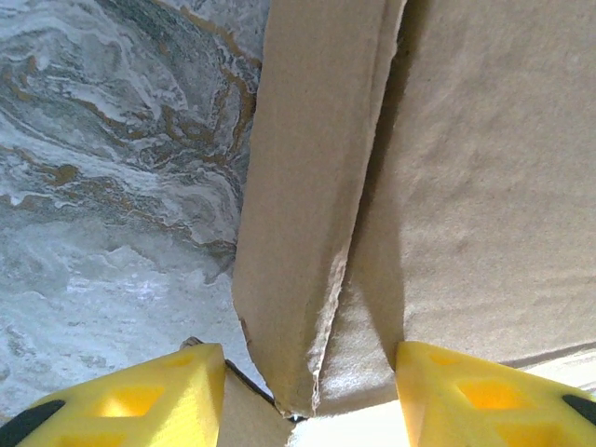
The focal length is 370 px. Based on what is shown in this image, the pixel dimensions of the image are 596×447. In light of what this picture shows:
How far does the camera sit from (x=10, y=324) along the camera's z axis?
99 mm

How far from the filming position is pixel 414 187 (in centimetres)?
7.5

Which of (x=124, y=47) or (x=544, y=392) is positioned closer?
(x=544, y=392)

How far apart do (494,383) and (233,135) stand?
86mm

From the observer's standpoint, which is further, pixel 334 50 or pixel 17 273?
pixel 17 273

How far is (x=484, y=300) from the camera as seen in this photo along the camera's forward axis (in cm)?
10.3

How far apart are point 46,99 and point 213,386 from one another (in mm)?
76

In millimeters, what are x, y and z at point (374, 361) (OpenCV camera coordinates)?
(17, 33, 88)

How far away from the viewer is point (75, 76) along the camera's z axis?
0.271 ft

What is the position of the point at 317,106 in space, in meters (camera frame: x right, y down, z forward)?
(0.003, -0.023, 0.072)

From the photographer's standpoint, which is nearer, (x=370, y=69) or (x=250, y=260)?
(x=370, y=69)

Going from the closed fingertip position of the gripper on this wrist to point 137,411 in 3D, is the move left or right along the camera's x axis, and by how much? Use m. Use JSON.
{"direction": "left", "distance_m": 0.034}

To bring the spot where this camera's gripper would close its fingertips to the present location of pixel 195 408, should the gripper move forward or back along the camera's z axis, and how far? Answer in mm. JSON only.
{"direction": "back", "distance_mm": 21}

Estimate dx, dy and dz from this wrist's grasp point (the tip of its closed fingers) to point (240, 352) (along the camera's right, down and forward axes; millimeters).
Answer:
(-25, 14, 45)

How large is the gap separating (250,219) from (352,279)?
0.126ft

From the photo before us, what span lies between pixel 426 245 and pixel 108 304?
0.302 ft

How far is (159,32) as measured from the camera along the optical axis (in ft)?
0.28

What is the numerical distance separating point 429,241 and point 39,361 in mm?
116

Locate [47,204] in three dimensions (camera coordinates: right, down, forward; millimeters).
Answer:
(-64, -5, 91)

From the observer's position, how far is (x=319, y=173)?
7.1 centimetres

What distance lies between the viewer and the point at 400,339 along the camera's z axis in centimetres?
9.1

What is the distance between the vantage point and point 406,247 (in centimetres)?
8.0

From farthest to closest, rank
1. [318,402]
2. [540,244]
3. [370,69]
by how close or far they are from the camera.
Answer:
[540,244] → [318,402] → [370,69]

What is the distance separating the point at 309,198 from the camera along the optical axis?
0.07m

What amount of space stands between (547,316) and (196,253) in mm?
120

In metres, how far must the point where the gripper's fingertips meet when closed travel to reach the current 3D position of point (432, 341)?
0.04

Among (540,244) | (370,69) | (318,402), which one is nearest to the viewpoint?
(370,69)
